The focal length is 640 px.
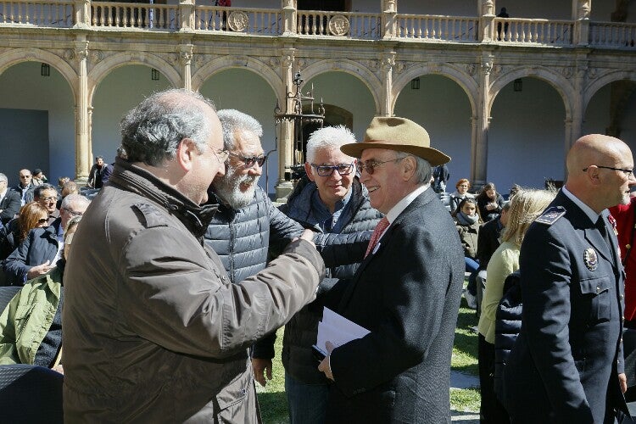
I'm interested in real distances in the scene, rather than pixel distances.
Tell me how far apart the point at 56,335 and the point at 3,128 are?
19.3 m

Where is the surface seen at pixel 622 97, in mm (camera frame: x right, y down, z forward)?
(10919, -4127, 23000)

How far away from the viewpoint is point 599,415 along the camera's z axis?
2678 mm

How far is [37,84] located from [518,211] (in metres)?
20.2

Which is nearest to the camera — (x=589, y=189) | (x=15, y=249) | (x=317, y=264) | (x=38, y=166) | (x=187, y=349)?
(x=187, y=349)

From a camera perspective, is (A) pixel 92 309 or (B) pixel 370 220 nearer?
(A) pixel 92 309

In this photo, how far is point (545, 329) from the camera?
250cm

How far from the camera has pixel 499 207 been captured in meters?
10.9

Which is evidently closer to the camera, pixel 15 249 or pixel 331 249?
pixel 331 249

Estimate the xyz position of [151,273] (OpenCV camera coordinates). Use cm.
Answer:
(-41, 15, 156)

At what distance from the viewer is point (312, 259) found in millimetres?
1888

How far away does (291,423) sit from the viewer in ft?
9.92

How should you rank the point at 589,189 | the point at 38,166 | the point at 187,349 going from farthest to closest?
the point at 38,166
the point at 589,189
the point at 187,349

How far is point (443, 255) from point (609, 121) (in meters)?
24.0

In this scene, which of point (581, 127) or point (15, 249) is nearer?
point (15, 249)

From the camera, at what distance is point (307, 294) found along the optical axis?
1802mm

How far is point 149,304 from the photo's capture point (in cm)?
155

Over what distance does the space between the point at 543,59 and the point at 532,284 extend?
19.4m

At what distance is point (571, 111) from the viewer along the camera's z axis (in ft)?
67.3

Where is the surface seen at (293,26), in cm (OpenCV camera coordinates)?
(-72, -551, 1905)

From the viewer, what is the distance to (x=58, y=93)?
2097 cm

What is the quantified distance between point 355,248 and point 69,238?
2.25m

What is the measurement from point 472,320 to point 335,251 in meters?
5.52
